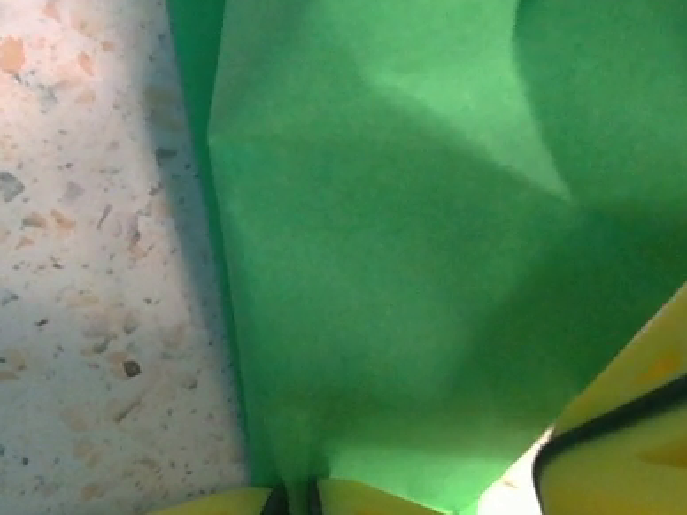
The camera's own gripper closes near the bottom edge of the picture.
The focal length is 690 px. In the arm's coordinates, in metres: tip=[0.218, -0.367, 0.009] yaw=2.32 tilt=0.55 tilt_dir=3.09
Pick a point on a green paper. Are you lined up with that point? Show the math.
Green paper: at (478, 140)
Spot straight below the gripper: (289, 512)
Error right in the image ~ 0.026 m
Error up in the image ~ 0.050 m
Image right, in the arm's axes = (cos(yaw), sin(yaw)) = (cos(2.32), sin(2.32)) = (-0.681, 0.732)
Image up, in the arm's axes = (-sin(yaw), cos(yaw)) = (-0.732, -0.681)
Move = error right * image right + error up * image up = 0.026 * (-0.681, 0.732) + 0.050 * (-0.732, -0.681) = (-0.054, -0.015) m
Target = tip + move = (0.218, -0.367) + (-0.054, -0.015) = (0.164, -0.382) m
Length of the move = sqrt((-0.054)**2 + (-0.015)**2) = 0.056 m
Lined up (within 0.02 m)? 0.056 >= 0.02, so no
